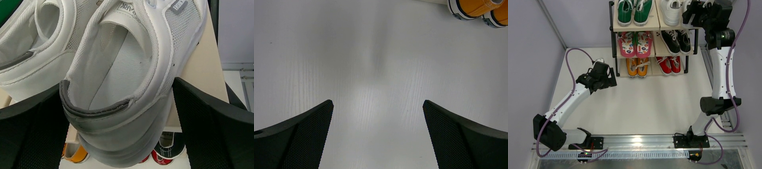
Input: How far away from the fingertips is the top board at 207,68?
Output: 9.1 centimetres.
